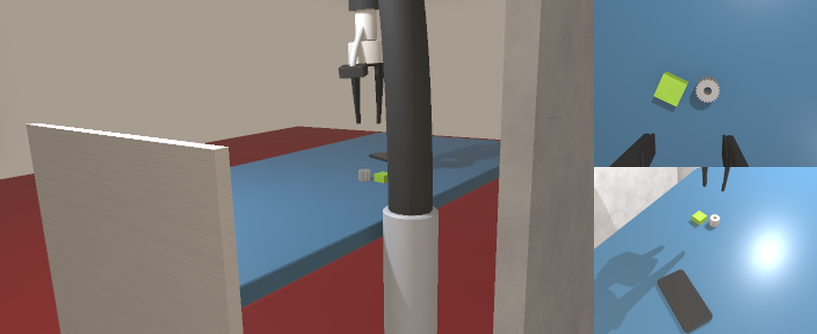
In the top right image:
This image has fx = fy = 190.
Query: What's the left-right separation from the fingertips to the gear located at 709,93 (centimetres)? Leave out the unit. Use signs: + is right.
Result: +1.3
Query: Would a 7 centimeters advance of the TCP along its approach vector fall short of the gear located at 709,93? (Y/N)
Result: Y
